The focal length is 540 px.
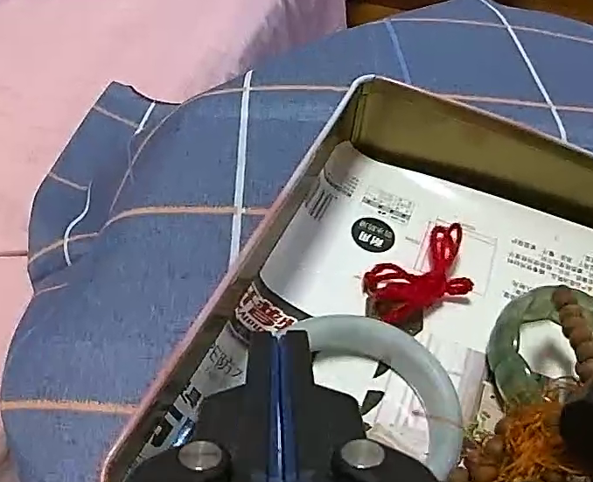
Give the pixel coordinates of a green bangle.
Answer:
(507, 340)

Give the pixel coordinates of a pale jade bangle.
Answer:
[406, 358]

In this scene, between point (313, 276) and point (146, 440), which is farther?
point (313, 276)

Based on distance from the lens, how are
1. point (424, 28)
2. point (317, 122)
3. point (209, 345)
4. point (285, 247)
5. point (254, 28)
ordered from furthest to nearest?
1. point (254, 28)
2. point (424, 28)
3. point (317, 122)
4. point (285, 247)
5. point (209, 345)

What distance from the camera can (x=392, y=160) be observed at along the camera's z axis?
25.2cm

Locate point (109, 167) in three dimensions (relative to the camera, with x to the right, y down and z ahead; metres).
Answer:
(-0.155, -0.060, 0.426)

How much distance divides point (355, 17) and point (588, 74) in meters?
1.347

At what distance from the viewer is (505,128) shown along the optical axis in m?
0.215

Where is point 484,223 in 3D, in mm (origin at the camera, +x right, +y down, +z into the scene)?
(84, -7, 233)

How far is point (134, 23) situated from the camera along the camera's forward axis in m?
0.634

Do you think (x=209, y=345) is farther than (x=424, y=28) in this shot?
No

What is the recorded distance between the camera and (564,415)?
11.0cm

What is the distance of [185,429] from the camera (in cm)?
13.9

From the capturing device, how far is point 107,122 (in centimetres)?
45.9

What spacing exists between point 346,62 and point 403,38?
5.0 cm

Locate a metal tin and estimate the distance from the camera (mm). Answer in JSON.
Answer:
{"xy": [493, 122], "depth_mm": 216}

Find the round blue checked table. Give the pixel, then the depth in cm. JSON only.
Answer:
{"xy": [572, 60], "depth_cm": 33.0}

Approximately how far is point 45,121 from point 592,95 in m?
0.484

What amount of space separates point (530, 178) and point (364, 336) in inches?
4.38

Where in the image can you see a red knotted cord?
[420, 285]

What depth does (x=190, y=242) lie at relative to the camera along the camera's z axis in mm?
210

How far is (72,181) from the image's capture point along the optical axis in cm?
41.4
